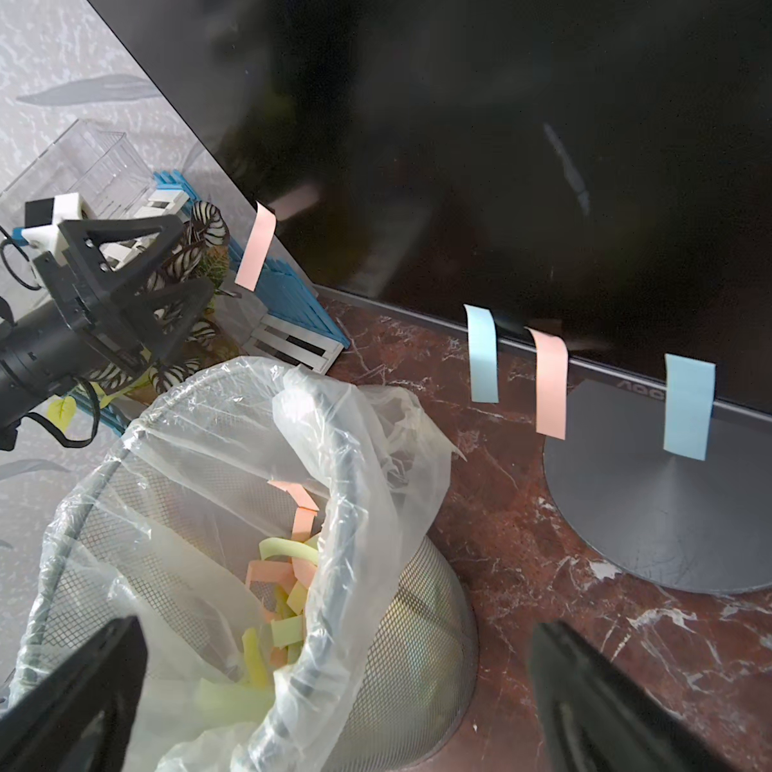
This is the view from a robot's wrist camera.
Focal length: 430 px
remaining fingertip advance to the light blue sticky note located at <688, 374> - 5 in
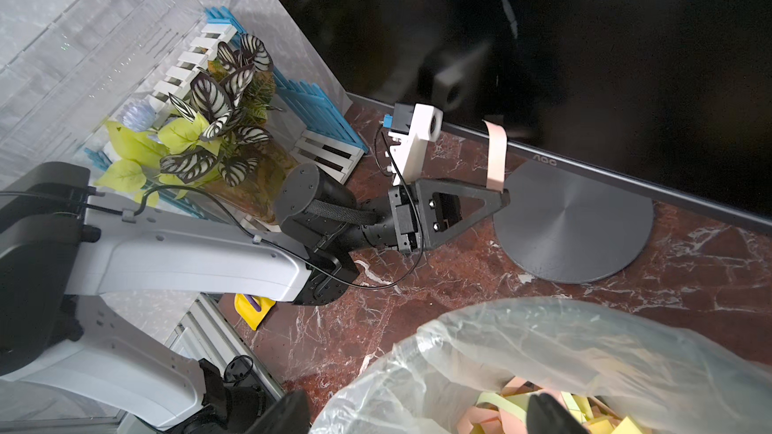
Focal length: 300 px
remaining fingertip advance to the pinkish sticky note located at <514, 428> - 5 in
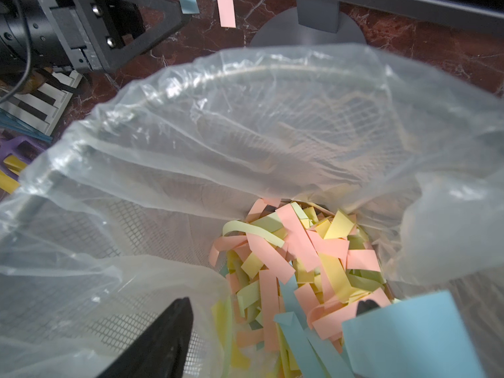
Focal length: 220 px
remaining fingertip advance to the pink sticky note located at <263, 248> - 5 in
